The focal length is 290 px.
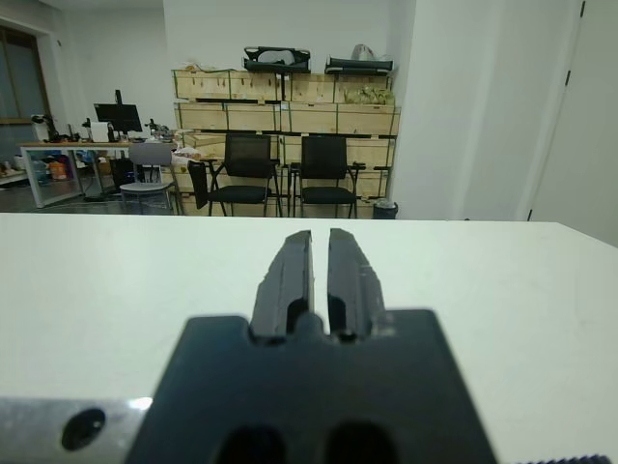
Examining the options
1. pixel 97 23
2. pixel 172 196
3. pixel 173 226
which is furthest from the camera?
pixel 97 23

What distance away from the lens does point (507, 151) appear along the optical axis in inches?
96.80

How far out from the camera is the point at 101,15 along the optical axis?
11.157 feet

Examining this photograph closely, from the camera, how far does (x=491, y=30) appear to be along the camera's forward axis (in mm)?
2181

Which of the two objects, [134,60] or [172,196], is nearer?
[172,196]

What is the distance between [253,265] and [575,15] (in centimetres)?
311.2

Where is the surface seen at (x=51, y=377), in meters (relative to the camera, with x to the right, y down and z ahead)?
(-0.205, 0.099, 0.214)

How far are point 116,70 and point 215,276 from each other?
4639 mm

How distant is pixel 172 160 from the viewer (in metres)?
2.527

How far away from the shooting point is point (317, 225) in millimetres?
572

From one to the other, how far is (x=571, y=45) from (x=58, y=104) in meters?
5.658

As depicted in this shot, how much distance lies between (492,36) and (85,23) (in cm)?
459.3

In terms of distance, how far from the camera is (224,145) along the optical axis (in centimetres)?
273.1

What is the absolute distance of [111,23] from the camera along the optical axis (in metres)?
3.422

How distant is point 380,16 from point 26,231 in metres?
3.363

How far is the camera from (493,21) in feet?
7.070

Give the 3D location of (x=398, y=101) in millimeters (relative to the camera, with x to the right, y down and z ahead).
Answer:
(722, -1327, 2601)

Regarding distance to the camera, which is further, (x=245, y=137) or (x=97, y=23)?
(x=97, y=23)

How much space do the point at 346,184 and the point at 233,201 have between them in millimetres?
1165

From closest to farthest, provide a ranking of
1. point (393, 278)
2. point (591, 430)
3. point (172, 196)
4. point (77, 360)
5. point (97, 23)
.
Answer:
1. point (591, 430)
2. point (77, 360)
3. point (393, 278)
4. point (172, 196)
5. point (97, 23)

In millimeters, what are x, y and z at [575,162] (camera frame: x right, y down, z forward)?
(1882, -626, 2070)

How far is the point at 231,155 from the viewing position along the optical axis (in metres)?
2.563
